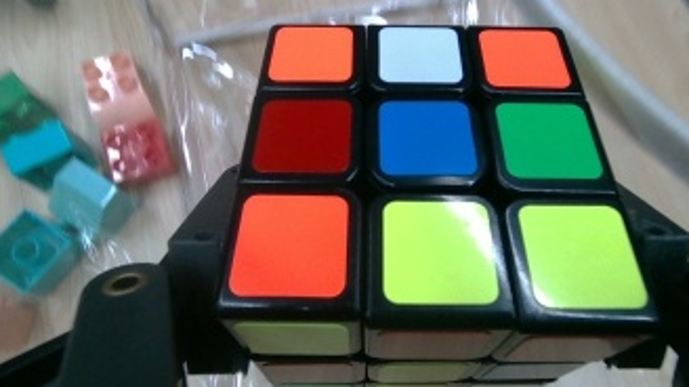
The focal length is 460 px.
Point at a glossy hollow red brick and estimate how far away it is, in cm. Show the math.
Position in the image: (135, 146)
Edge pixels: (108, 159), (167, 143)
Apparent size = √((167 − 108)² + (159 − 143)²) = 61 px
True size ≈ 3.2 cm
Depth = focal length × true size / apparent size = 460 × 3.2 / 61 = 24.1 cm
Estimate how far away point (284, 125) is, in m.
0.073
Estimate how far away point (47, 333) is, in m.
0.237
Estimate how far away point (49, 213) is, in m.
0.257
